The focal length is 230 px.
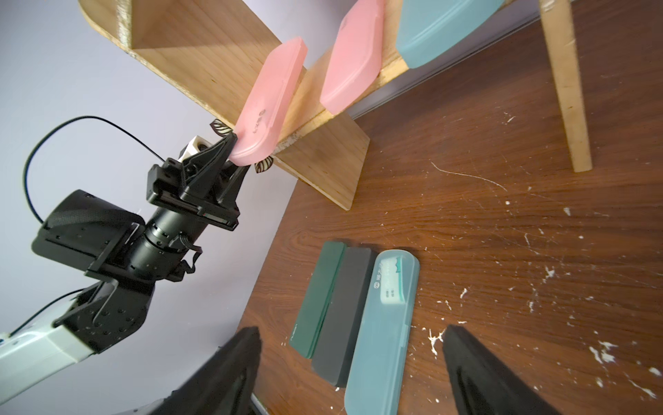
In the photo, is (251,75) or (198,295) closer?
(251,75)

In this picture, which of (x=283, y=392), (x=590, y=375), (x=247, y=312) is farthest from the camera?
(x=247, y=312)

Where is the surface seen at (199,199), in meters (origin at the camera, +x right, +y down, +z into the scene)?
(-0.173, -0.011, 0.278)

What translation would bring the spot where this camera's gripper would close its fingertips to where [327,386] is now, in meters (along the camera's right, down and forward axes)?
(-0.026, 0.218, 0.281)

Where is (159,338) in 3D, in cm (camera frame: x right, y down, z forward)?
(-49.7, 32.7, 62.4)

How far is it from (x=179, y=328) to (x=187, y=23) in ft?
2.257

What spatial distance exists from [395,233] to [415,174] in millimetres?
112

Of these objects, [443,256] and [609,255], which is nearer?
[609,255]

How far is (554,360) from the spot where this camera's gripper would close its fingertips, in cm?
23.4

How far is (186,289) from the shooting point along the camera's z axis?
0.664m

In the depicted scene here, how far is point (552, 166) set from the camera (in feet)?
0.916

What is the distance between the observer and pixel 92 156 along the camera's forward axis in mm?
549

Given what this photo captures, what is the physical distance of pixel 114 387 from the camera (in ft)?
1.865

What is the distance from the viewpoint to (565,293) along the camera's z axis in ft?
0.729

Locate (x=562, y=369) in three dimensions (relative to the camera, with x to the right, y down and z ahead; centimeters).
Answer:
(19.3, 13.2, 20.2)

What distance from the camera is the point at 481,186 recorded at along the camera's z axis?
33.4 centimetres

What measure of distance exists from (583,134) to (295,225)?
0.628 m

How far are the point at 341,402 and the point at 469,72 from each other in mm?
592

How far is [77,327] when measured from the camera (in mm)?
265

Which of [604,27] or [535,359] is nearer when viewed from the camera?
[535,359]

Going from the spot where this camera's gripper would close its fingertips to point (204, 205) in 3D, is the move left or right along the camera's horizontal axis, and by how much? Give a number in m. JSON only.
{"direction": "left", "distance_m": 0.171}

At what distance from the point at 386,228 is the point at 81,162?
71.4 cm

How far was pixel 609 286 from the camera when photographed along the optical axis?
20.4 centimetres

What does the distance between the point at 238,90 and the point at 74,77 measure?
0.474m

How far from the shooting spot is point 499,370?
2.61 inches

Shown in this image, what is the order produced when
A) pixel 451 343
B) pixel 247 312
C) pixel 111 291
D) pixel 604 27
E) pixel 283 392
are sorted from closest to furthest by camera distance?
pixel 451 343
pixel 111 291
pixel 604 27
pixel 283 392
pixel 247 312

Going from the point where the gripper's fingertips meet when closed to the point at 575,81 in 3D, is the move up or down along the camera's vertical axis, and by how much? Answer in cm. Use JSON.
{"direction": "up", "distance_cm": 14.6}
